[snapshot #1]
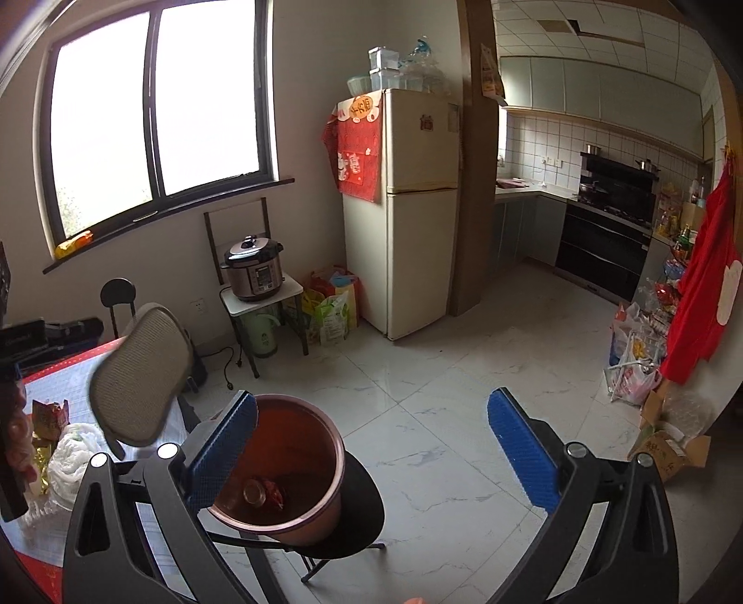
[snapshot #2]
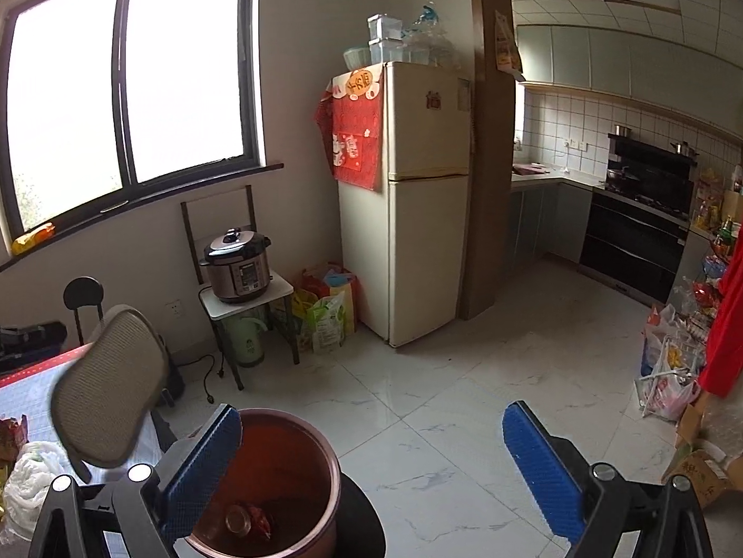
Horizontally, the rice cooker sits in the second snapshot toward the left.
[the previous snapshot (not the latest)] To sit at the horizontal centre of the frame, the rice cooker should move right.
